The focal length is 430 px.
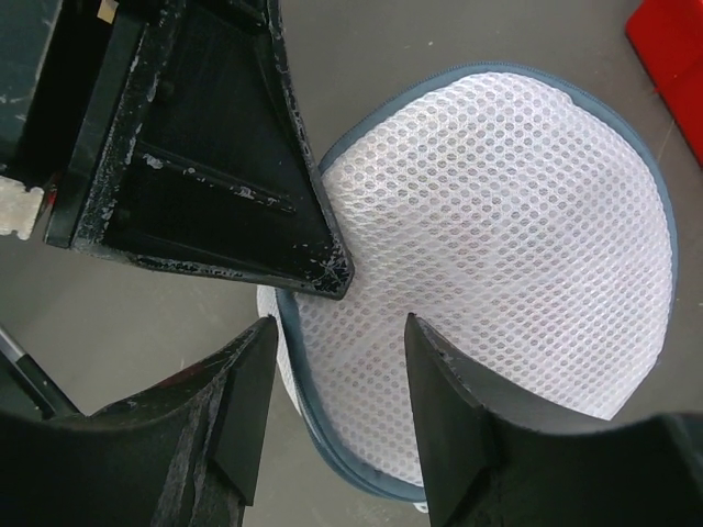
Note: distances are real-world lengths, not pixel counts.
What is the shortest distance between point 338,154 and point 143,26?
0.224ft

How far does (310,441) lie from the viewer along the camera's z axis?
1.000 feet

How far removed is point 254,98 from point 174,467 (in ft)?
0.269

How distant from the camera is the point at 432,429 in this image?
10.3cm

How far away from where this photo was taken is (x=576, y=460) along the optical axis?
4.6 centimetres

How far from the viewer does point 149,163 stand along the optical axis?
93 millimetres

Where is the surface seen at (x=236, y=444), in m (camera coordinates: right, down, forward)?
(-0.025, 0.038, 0.092)

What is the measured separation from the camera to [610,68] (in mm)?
323

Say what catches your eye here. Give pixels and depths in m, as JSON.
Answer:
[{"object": "table", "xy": [460, 44], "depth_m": 0.326}]

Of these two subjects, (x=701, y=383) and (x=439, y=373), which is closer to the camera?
(x=439, y=373)

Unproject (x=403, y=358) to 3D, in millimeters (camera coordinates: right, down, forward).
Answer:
(19, 33, 154)

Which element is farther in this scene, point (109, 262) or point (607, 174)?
point (109, 262)

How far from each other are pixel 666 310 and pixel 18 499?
0.205 meters

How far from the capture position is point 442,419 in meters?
0.093

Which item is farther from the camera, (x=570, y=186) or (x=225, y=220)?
(x=570, y=186)

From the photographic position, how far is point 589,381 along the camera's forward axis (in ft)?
0.551

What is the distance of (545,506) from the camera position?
0.174 feet

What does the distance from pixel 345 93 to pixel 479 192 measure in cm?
21.8
